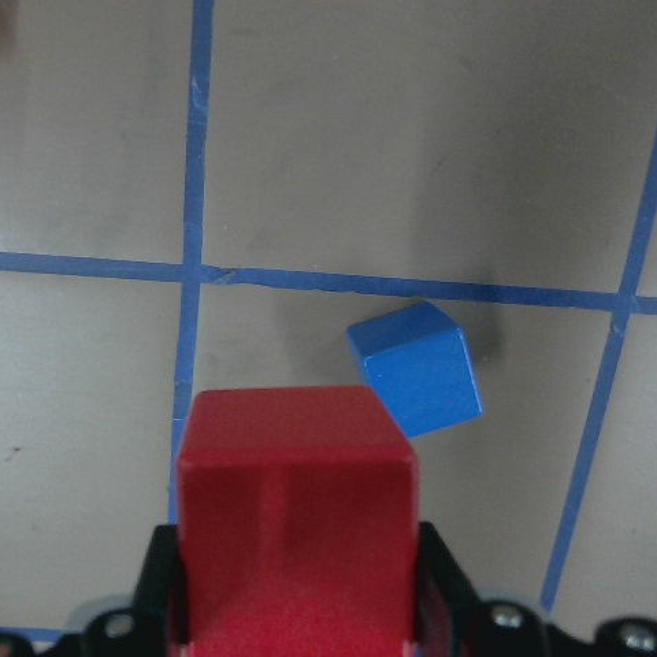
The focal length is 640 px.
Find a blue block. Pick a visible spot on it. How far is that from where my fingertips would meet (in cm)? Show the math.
Where the fingertips would meet: at (291, 557), depth ≈ 16.0 cm
Blue block: at (416, 367), depth ≈ 30.4 cm
Forward = object depth - fingertip depth = 30.4 - 16.0 = 14.4 cm
Right of the fingertips ≈ 7.0 cm
Down from the fingertips ≈ -3.9 cm
Total distance = √(forward² + right² + down²) = √(14.4² + 7.0² + (-3.9)²) = 16.5 cm
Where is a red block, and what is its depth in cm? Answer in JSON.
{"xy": [296, 526], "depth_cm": 13.5}
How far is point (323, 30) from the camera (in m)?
0.306
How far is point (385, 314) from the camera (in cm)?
34.7
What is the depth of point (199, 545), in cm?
13.5
